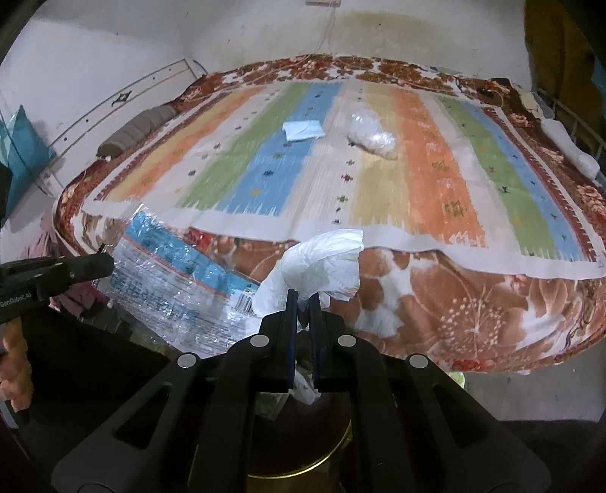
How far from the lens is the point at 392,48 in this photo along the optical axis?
828 millimetres

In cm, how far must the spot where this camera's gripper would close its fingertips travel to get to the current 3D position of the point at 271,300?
2.1

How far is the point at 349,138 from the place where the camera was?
47.1 centimetres

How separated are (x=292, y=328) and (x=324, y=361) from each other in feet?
0.07

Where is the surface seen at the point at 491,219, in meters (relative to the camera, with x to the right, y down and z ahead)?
(0.314, -0.033, 0.287)

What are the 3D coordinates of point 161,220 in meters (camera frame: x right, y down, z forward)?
(-0.255, -0.035, 0.370)

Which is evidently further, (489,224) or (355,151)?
(355,151)

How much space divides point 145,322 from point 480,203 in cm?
49.3

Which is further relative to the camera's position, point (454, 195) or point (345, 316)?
point (454, 195)

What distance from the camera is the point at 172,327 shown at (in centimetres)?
18.0

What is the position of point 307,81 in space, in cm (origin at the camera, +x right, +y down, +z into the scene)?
(2.8, -68.5, 84.5)

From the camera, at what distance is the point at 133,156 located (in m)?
0.63

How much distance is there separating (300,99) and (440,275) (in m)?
0.70

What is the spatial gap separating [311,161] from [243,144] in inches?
7.74

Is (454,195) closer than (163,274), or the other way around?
(163,274)

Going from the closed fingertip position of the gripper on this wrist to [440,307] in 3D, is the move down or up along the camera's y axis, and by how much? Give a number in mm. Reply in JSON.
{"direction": "down", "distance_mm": 45}

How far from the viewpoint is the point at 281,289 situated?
0.443 feet

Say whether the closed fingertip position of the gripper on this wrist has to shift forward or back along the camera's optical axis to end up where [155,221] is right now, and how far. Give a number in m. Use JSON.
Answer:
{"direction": "forward", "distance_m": 0.035}

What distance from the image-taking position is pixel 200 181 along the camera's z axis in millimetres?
434

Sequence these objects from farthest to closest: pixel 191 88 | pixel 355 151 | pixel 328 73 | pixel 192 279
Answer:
pixel 191 88
pixel 328 73
pixel 355 151
pixel 192 279

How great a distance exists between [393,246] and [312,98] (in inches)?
25.65

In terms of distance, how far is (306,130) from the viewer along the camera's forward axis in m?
0.49

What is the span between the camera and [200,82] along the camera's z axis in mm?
1105

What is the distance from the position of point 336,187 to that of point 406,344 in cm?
26.5

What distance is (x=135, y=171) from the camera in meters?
0.53

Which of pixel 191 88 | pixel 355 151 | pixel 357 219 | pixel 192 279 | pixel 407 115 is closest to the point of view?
pixel 192 279

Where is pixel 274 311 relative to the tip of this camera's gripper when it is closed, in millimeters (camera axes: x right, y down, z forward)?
(-17, 7, 7)
